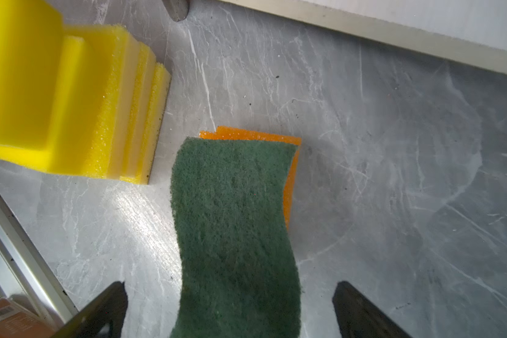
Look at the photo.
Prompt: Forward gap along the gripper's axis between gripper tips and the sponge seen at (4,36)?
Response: 63 mm

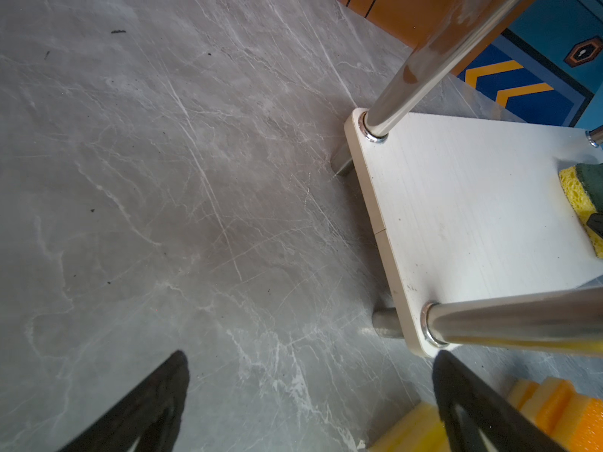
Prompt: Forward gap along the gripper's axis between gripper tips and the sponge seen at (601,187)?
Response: 241 mm

